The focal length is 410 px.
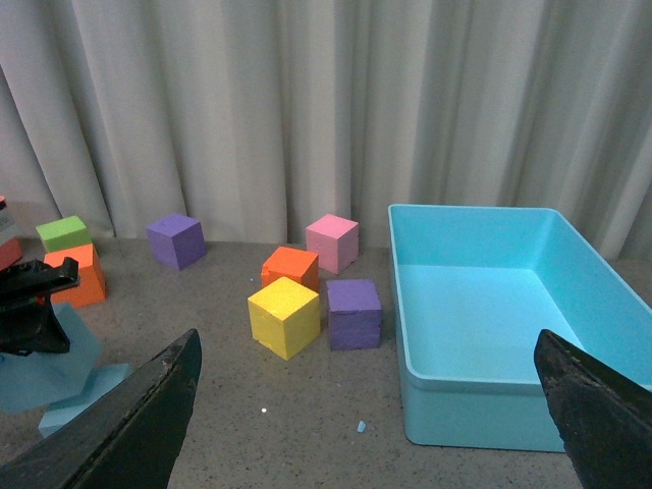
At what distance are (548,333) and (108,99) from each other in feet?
2.155

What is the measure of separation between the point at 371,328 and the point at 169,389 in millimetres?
399

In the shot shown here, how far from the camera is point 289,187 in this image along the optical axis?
0.700 metres

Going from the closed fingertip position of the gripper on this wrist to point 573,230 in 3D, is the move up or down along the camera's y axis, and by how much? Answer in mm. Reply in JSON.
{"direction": "up", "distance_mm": 47}

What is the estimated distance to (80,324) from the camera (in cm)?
35.9

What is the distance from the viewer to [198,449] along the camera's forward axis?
0.373m

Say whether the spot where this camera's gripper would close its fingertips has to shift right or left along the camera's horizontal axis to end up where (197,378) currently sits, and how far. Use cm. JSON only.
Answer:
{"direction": "left", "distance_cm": 3.9}

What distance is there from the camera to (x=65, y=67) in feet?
1.979

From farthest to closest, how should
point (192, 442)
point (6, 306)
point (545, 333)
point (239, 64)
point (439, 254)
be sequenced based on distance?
point (439, 254) > point (239, 64) > point (192, 442) > point (6, 306) > point (545, 333)

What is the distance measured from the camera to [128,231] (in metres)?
0.725

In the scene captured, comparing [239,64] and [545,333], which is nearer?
[545,333]

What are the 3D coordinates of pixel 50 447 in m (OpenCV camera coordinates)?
(-0.043, 0.031, 0.063)

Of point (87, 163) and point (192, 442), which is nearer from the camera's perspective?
point (192, 442)

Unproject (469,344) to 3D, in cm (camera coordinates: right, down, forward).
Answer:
(17.0, 11.4, 48.3)

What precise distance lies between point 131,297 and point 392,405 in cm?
39.0

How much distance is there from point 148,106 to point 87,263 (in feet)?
0.807

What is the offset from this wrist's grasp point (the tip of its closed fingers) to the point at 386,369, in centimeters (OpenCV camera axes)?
(5.9, 11.1, 35.3)

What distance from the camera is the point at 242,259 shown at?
2.146 feet

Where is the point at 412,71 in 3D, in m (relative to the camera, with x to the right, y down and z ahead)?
(0.122, -0.254, 0.577)

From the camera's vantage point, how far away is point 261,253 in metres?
0.669

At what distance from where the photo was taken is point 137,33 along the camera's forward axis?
0.551 meters

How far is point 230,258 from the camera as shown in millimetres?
658

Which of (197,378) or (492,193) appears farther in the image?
(492,193)

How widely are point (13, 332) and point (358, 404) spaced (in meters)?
0.303

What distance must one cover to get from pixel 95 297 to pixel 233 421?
30.1 cm

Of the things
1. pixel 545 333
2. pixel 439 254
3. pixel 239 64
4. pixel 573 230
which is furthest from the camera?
pixel 439 254

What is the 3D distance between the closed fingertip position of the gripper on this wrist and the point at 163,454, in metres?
0.049
